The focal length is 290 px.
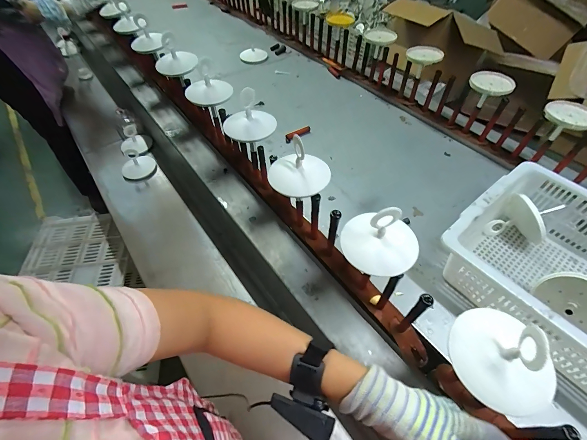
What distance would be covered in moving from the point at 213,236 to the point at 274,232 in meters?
0.333

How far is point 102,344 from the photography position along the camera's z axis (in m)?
0.232

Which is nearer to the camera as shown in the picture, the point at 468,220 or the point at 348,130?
the point at 468,220

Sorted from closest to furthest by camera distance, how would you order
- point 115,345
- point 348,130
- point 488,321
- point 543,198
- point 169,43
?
point 115,345 < point 488,321 < point 543,198 < point 169,43 < point 348,130

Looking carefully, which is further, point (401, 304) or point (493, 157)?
point (493, 157)

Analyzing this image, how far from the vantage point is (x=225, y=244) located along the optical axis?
0.979 metres

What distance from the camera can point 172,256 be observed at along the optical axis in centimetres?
91.3

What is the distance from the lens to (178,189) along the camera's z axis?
112.1 centimetres

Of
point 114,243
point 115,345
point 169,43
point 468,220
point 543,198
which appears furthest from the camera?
point 114,243

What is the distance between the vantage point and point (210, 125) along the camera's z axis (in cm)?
96.3

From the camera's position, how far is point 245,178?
0.821m

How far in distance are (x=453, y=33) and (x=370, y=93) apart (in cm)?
92.6

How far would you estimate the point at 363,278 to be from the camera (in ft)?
2.019

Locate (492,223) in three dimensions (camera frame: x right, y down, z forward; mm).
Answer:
(470, 7, 694)

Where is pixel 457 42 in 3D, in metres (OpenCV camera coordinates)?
(0.927, -1.003, 1.659)

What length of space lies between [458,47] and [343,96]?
1.047 metres

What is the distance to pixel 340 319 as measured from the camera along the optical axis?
1.996 feet

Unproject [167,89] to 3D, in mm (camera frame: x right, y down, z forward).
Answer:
(-458, -476, 1069)

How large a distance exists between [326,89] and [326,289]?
84.3 cm

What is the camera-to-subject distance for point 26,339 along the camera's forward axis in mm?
181

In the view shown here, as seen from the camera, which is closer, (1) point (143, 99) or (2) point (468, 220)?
(2) point (468, 220)

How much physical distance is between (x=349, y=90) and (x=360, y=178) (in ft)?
1.563

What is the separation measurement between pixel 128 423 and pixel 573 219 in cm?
88.4
